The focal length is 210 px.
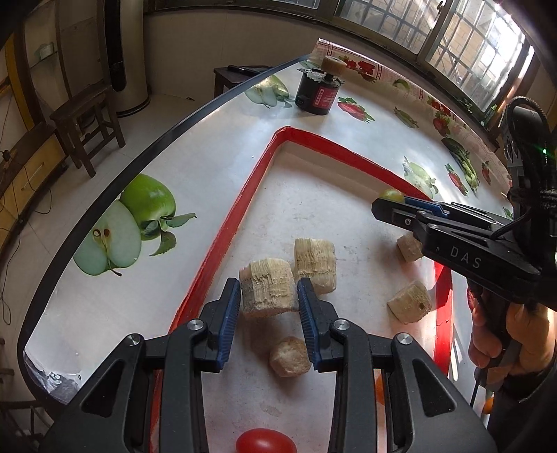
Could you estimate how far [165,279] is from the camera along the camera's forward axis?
0.13m

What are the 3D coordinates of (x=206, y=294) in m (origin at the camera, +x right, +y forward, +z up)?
(-0.036, 0.118, -0.038)

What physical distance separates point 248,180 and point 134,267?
102 millimetres

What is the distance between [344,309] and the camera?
143 millimetres

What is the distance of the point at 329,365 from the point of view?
0.206ft

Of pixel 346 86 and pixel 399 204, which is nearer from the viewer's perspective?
pixel 399 204

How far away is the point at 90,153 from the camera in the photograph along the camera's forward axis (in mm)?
929

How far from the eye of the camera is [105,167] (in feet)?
3.44

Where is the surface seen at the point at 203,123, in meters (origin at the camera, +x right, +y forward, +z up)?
(-0.064, 0.189, 0.105)

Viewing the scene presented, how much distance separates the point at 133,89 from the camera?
1.19 metres

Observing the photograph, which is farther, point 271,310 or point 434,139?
point 434,139

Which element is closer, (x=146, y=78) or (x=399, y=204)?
(x=399, y=204)

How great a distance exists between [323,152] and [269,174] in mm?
63

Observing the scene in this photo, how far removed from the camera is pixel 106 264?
0.388ft

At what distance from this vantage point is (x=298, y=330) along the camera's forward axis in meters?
0.13

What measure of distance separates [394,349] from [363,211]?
15.7 centimetres
